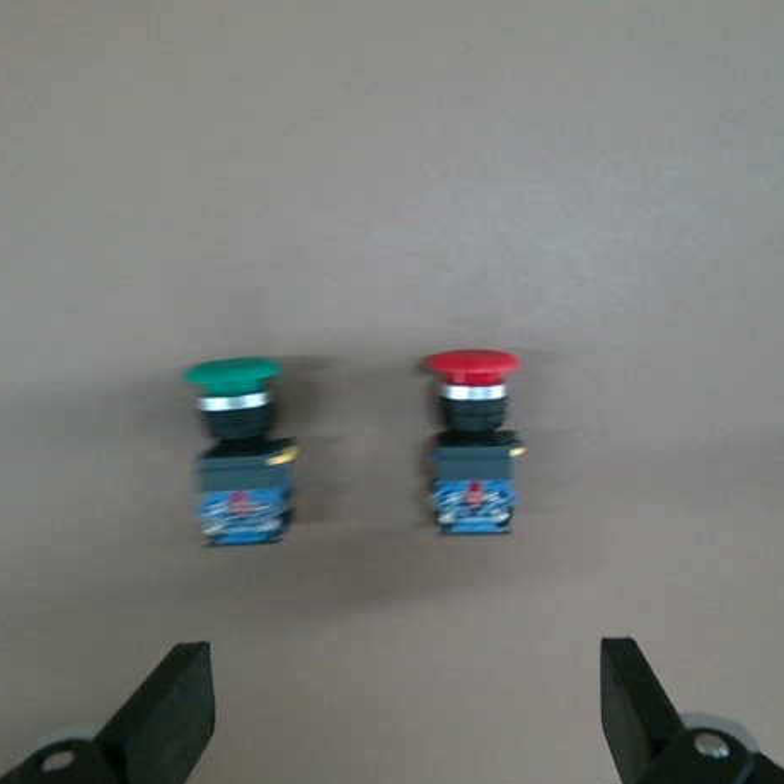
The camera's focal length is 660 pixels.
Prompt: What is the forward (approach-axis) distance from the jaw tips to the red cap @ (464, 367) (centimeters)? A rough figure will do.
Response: The red cap @ (464, 367) is 12 centimeters ahead.

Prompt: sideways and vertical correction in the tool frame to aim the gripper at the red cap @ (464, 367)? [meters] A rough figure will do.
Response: It's 0.02 meters right and 0.06 meters up.

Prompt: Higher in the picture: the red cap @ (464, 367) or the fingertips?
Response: In the picture, the red cap @ (464, 367) appears higher than the fingertips.

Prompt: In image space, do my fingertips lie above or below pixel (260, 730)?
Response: In the image, the fingertips are above pixel (260, 730).

